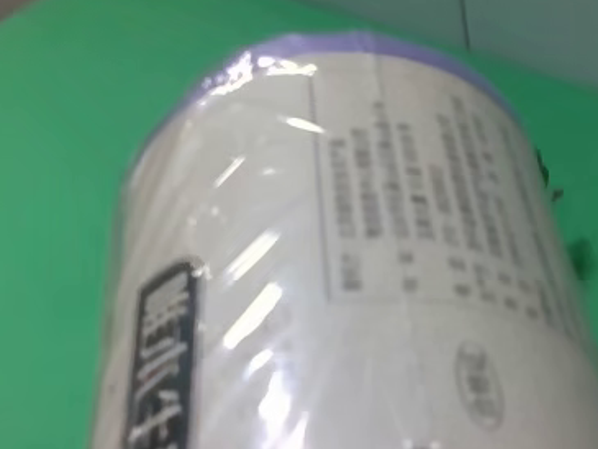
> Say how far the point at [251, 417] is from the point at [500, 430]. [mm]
roughly 26mm
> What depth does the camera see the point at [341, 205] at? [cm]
Looks like 11.7cm.
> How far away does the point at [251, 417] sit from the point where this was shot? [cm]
That's 10.3cm.
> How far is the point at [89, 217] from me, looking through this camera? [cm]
It's about 63.1cm away.
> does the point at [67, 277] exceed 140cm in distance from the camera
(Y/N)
N
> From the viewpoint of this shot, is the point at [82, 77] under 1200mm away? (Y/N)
Y
